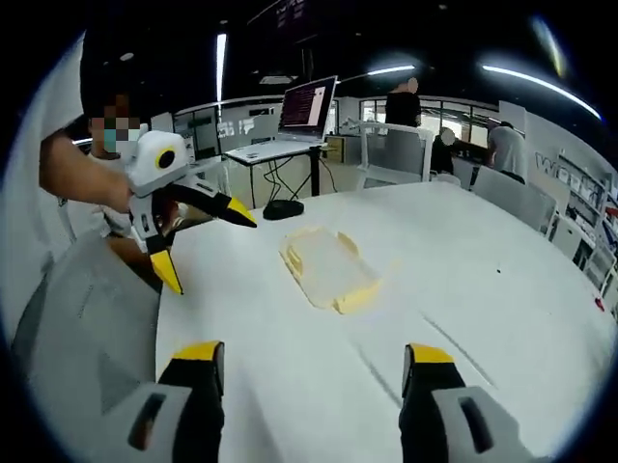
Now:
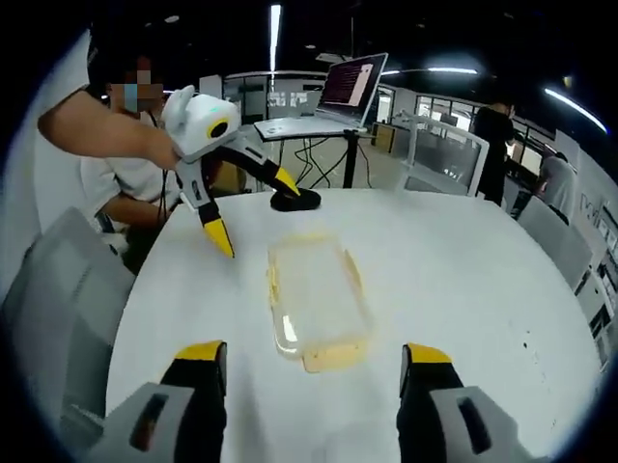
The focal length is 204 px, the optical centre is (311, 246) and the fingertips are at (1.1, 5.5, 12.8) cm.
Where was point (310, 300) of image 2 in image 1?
[324, 269]
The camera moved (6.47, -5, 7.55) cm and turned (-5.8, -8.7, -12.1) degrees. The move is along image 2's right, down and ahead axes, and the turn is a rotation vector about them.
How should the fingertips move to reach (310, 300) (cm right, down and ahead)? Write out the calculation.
Same point in image 1: (324, 269)
Lens distortion: small
Corrected for the turn = (324, 269) rotated by (5.8, 8.7, 12.1) degrees = (352, 254)
Disparity in y = 254 - 300 = -46 px
Pixels from centre = 254 - 246 = 8 px
Depth = (focal length * move down - pixels from centre * move ahead) / disparity = (204 * (-5) - 8 * 7.55) / (-46) = (-1020 - 60.4) / (-46) = -1080.4 / (-46) = 23.5 cm
Right of the camera: about -0.1 cm
Down from the camera: about 6.4 cm
Offset = (right, down, depth) - fingertips = (-0.1, 6.4, 23.5) - (1.1, 5.5, 12.8) = (-1.2, 0.9, 10.7) cm
Would closing now pinch that exact spot? no
